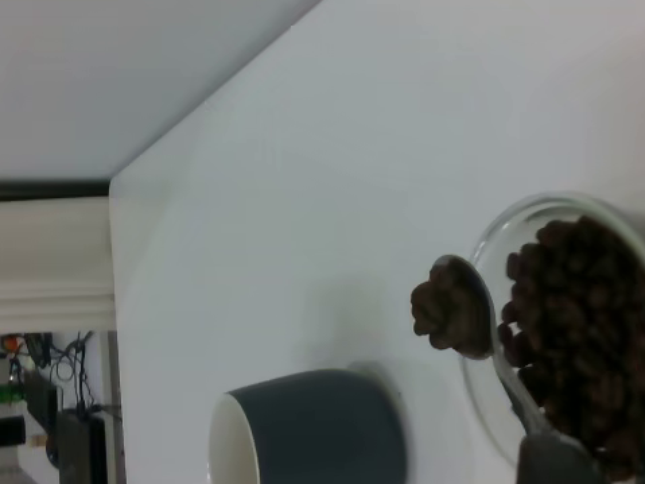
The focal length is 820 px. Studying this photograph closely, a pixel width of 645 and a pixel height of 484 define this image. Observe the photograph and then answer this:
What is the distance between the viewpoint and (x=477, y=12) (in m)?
0.38

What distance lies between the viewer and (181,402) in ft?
2.59

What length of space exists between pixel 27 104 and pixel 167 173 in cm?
14.9

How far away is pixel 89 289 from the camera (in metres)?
1.00

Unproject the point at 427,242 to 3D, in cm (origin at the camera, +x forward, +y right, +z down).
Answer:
(41.6, 5.3, 0.0)

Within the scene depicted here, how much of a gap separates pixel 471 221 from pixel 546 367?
0.478 ft

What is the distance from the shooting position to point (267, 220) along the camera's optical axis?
1.926 feet

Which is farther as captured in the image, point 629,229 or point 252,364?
point 252,364

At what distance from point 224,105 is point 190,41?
0.09 metres

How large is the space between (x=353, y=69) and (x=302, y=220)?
11.0 centimetres

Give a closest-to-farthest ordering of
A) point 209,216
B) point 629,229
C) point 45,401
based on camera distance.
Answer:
1. point 629,229
2. point 209,216
3. point 45,401

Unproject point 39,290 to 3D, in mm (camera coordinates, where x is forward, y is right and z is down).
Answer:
(987, -345, 59)

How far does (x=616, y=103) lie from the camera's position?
310mm

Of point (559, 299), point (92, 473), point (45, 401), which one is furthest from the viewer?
point (45, 401)

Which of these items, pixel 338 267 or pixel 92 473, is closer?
pixel 338 267

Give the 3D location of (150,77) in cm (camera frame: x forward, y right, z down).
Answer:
(63.3, -13.3, -12.7)

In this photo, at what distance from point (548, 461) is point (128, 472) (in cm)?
93.8

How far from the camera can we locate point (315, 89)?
515 mm

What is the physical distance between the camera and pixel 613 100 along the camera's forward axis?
1.018ft

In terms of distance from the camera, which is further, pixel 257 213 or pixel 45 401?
pixel 45 401

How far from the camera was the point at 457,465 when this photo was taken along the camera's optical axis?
1.319ft

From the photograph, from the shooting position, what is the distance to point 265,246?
59.1 cm

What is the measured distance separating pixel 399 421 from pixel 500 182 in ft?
0.49
